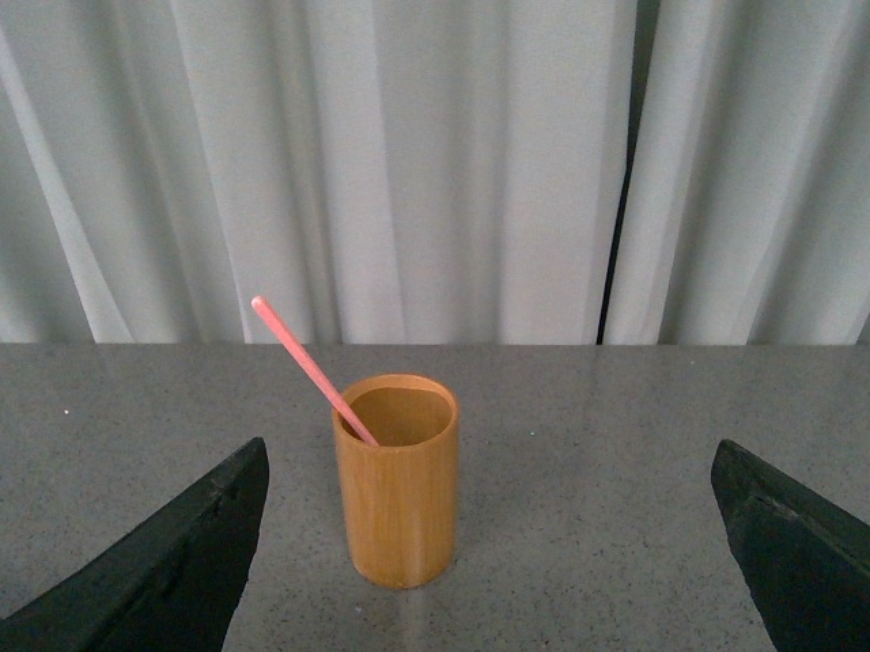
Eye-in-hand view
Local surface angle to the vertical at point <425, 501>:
0 degrees
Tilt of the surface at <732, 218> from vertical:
1 degree
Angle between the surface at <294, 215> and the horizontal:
89 degrees
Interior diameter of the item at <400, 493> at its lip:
7.3 centimetres
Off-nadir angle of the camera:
61 degrees
